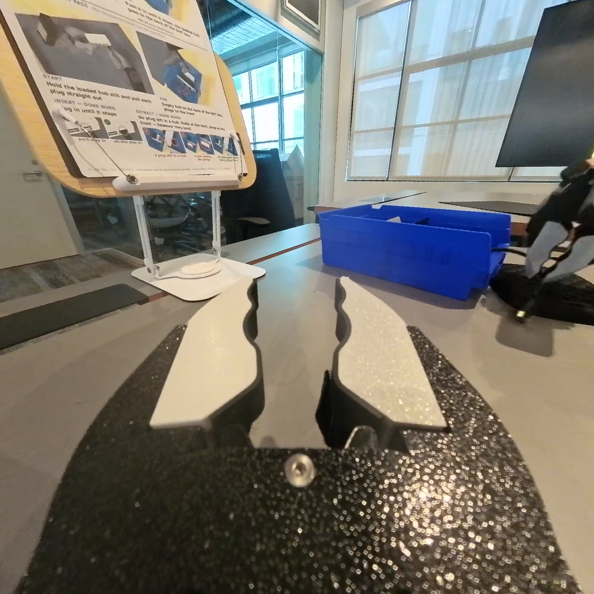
does the spot at pixel column 358, row 162 exceed 6.8 metres in distance from the camera
=> No.
How far back from the lens is the spot at pixel column 26, row 383?
=> Around 0.23 metres.
If I drew a straight line from the spot at pixel column 5, row 240 to the spot at pixel column 520, row 77, how long would it be?
=> About 5.83 metres.
distance camera the spot at pixel column 5, row 240
=> 2.56 metres from the camera.
Which of these is closer to the viewer: the spot at pixel column 520, row 77 or the spot at pixel column 318, row 171?
=> The spot at pixel column 520, row 77 is nearer the lens.
Between the spot at pixel column 296, row 175 and the spot at pixel column 471, row 591, which is at greater depth?
=> The spot at pixel column 296, row 175, by depth.
